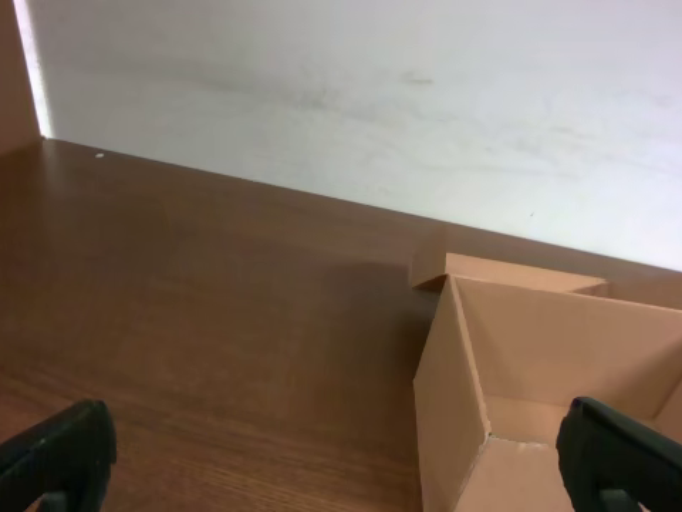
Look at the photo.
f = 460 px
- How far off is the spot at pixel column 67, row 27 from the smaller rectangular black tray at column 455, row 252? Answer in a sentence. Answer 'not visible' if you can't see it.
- not visible
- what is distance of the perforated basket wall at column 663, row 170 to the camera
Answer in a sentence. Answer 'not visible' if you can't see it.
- not visible
- Which object lies further away from the lens, the spot at pixel column 374, row 288 or the spot at pixel column 567, row 462? Answer in a sentence.
- Checking the spot at pixel column 374, row 288 against the spot at pixel column 567, row 462, the farther from the camera turns out to be the spot at pixel column 374, row 288.
- Where in the image do you see the white wall, and how far from the camera (in meters)? Answer 'not visible' if you can't see it.
- column 459, row 98, 0.552 m
- Which sits in front relative to the camera, the spot at pixel column 154, row 467 or the spot at pixel column 642, row 319? Answer in a sentence.
- From the camera's viewpoint, the closer of the spot at pixel column 154, row 467 and the spot at pixel column 642, row 319 is the spot at pixel column 154, row 467.
